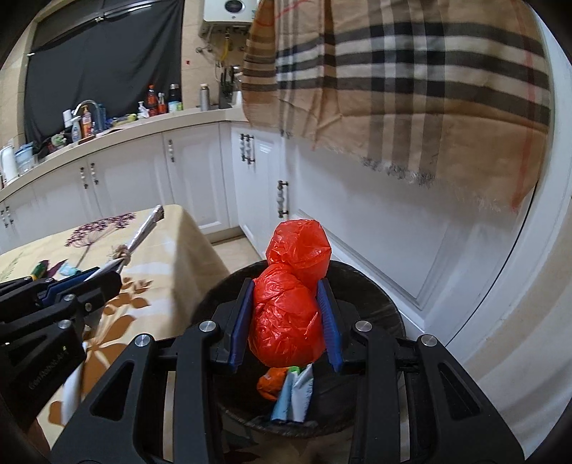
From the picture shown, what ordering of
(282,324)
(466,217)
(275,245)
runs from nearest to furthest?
(282,324) → (275,245) → (466,217)

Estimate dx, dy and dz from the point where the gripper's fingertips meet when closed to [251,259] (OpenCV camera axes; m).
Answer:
(-0.193, 0.121, 1.029)

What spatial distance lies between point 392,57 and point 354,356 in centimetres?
29.2

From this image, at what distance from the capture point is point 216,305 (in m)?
0.29

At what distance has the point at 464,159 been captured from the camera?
0.548 feet

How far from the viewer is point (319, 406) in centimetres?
22.4

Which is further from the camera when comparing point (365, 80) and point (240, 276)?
point (240, 276)

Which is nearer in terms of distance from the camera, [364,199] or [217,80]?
[364,199]

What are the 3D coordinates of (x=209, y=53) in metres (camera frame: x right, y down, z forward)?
(-0.554, -1.266, 1.121)

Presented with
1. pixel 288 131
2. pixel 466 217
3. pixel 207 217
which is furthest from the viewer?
pixel 207 217

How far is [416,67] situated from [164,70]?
1682 millimetres

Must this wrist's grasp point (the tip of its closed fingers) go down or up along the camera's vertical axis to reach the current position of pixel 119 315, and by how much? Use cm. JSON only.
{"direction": "down", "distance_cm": 4.8}

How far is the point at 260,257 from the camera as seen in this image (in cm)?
117.2

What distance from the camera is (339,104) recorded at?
28.9 centimetres

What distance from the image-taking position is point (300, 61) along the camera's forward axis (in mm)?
325

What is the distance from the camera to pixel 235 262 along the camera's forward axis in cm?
114.8

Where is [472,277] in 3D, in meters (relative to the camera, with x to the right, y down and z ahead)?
(0.249, 0.063, 0.213)

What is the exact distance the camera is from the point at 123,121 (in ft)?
3.55

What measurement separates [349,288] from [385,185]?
0.17m

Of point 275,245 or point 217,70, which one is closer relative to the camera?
point 275,245

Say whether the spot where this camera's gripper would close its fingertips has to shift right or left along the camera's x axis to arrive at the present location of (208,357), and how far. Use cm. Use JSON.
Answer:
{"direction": "left", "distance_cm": 2.8}

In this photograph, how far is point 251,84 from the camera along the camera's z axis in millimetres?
452

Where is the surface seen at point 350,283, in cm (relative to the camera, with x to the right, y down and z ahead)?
(9.9, 8.3, 32.8)

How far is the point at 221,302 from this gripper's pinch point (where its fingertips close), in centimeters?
20.7

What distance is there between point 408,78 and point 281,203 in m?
0.50

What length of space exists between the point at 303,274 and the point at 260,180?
721mm

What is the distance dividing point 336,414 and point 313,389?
61 mm
